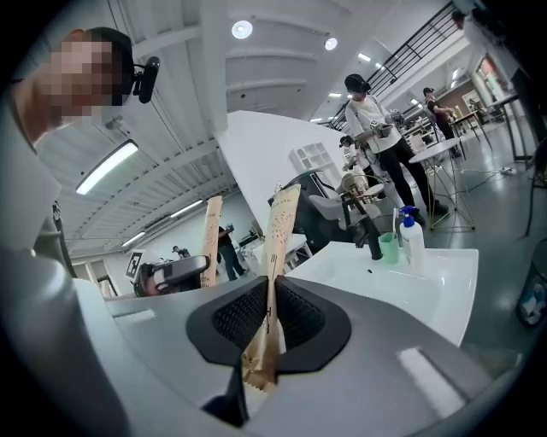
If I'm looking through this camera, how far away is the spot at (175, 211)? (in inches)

143.7

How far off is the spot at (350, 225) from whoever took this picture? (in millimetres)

403

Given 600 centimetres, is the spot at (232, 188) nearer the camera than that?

yep

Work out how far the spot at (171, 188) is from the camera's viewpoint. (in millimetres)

2798

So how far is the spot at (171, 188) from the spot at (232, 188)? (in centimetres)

197.9

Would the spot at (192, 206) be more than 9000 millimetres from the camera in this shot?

nope

